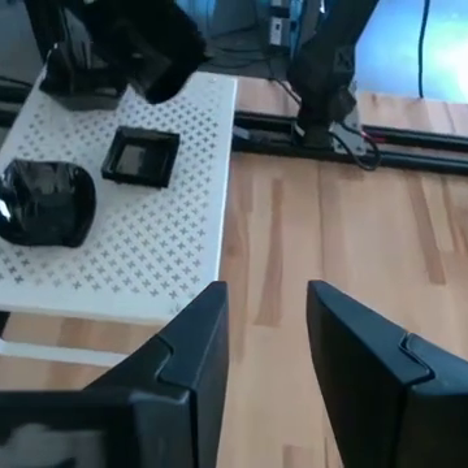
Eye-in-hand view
Q: If the two vertical halves of the frame changed places, would the small black square mini plate near 139,161 be found to the left of the centre line? Answer in JSON.
A: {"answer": "no"}
Q: Using clock directions with 12 straight ahead, is the small black square mini plate near 139,161 nearer 3 o'clock or 9 o'clock for someone in front of the camera facing it? Answer in JSON.
A: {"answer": "3 o'clock"}
Q: Measuring sideways from the glossy dark mini shaped plate near 44,193, which edge of the frame, right or left, could a ruler reach only in the longest distance? Answer in JSON.
A: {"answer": "right"}
